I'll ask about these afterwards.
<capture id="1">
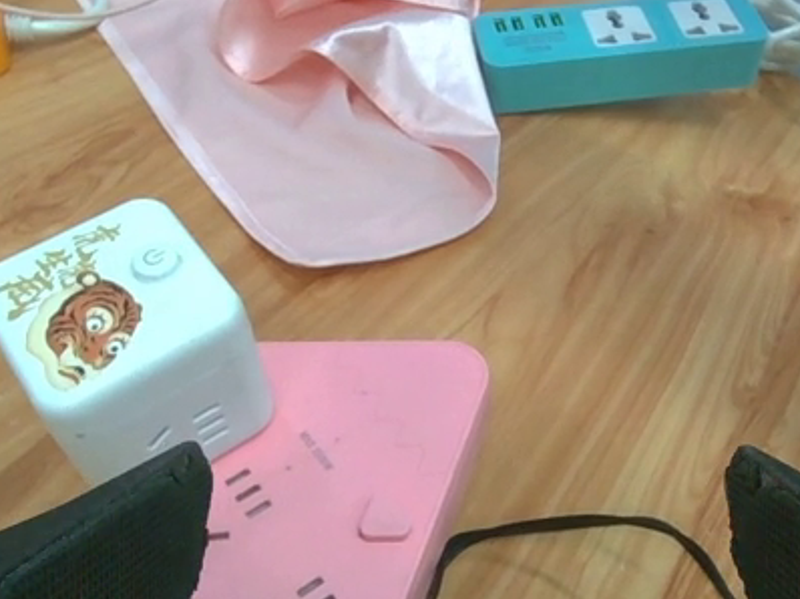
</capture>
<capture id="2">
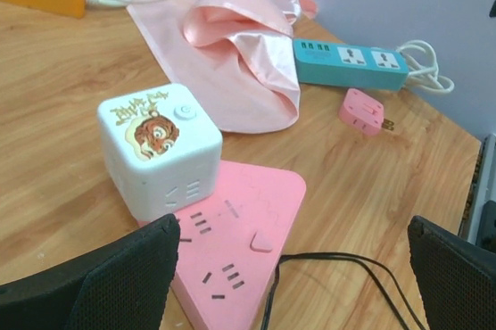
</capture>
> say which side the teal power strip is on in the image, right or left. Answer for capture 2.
right
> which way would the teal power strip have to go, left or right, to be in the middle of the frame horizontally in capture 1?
left
